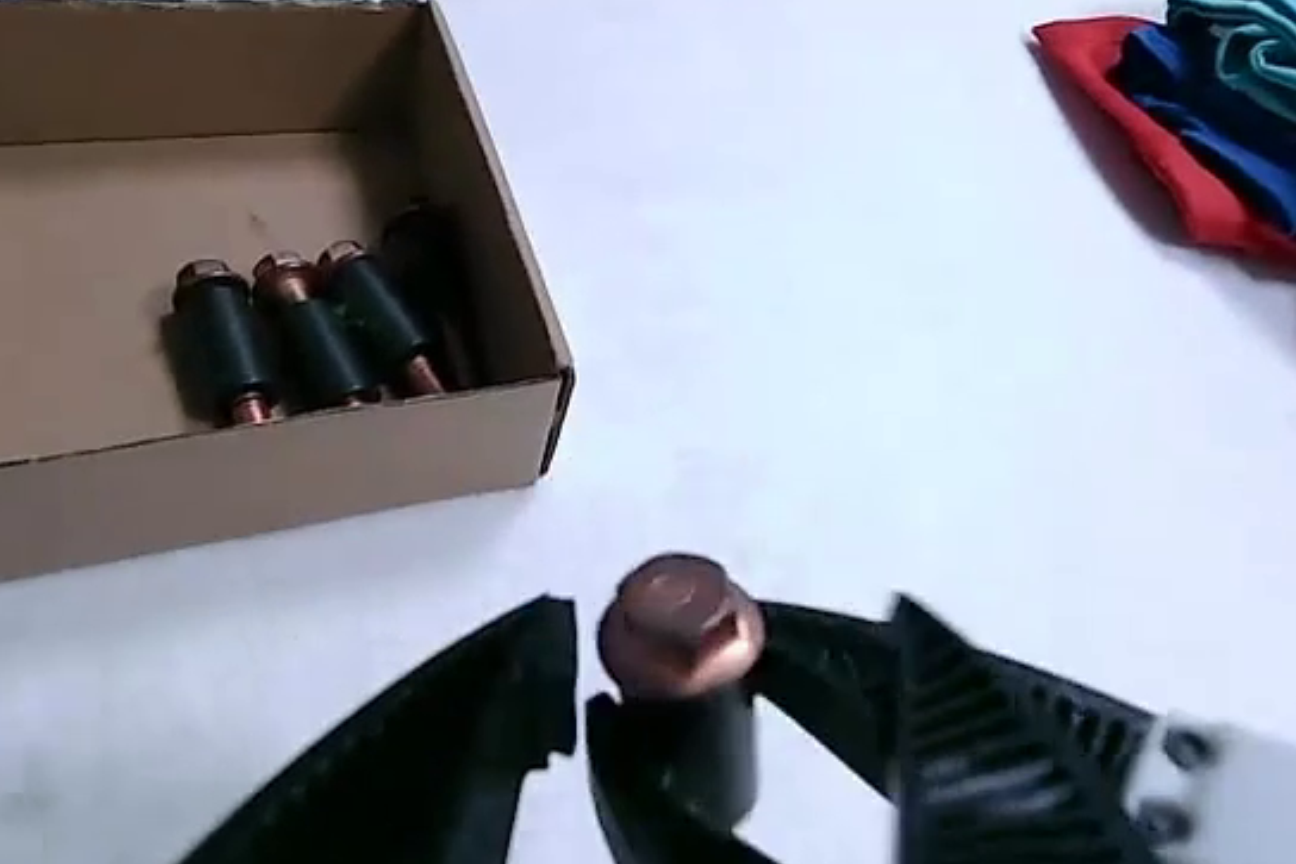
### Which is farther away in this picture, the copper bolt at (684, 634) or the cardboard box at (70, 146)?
The cardboard box

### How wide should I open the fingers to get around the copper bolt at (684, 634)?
About 1.9 centimeters

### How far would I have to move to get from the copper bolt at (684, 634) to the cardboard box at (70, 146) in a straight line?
About 30.2 centimeters

